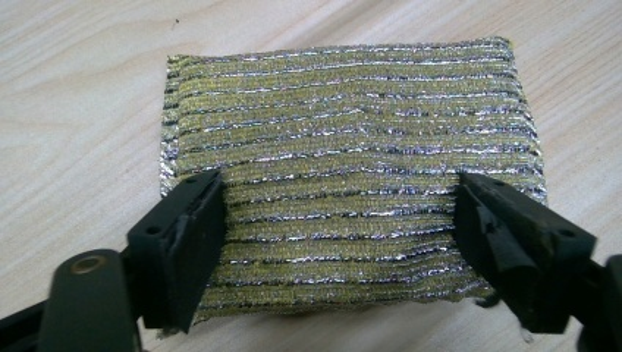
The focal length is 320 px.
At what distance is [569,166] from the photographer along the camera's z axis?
0.115 metres

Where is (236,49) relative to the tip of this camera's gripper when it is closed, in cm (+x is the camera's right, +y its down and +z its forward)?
(-3.9, -5.8, 1.3)

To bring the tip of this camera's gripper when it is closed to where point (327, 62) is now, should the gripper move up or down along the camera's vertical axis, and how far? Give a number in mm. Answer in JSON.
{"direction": "up", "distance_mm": 44}

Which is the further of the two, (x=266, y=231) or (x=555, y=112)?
(x=555, y=112)

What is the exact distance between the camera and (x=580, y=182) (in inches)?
4.49

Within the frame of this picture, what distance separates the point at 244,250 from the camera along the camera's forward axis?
8.8 cm

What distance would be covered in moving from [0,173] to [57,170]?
0.021 metres

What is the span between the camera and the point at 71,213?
4.48 inches

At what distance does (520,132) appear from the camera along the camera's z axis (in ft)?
0.322

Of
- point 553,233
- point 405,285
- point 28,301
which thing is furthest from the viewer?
point 28,301

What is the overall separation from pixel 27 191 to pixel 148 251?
0.091m

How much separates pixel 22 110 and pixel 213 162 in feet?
0.293

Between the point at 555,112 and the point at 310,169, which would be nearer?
the point at 310,169

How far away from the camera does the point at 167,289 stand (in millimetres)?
62

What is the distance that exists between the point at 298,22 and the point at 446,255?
0.336 feet

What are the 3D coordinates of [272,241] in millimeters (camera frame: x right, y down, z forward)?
(-11, 18, 88)

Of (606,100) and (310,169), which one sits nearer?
(310,169)

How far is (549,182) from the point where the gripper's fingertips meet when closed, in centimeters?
7.7

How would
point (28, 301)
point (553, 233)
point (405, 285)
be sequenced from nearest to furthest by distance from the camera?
point (553, 233) → point (405, 285) → point (28, 301)

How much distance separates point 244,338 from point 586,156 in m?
0.138

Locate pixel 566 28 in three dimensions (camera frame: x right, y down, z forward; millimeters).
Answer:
(102, -59, 126)

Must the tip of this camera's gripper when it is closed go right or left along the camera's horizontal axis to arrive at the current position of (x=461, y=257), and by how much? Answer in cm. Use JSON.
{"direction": "right", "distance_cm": 3.2}

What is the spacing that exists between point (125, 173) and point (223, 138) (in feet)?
0.158

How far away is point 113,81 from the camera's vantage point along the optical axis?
0.124 m

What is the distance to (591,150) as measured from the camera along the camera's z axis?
0.382 feet

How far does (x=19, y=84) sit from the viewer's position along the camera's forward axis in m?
0.124

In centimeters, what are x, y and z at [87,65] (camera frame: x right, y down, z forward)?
(-8.9, -4.4, 12.5)
